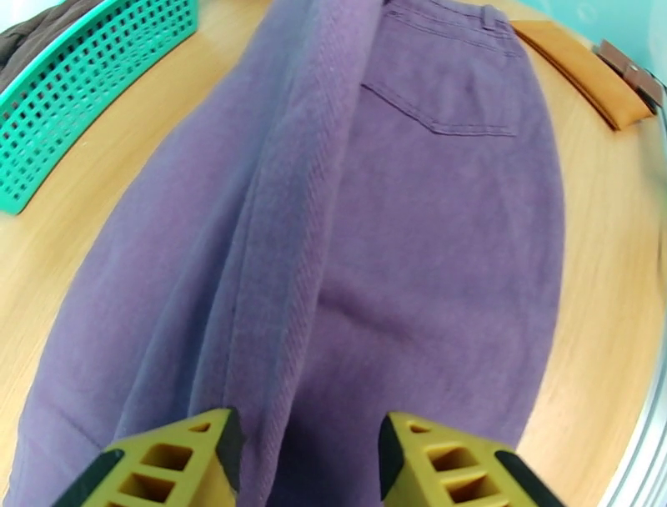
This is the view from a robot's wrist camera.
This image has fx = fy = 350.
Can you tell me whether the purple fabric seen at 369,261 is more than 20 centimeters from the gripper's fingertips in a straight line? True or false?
false
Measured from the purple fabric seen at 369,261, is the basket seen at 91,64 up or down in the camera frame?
up
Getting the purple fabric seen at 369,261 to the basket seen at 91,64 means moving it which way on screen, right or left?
left
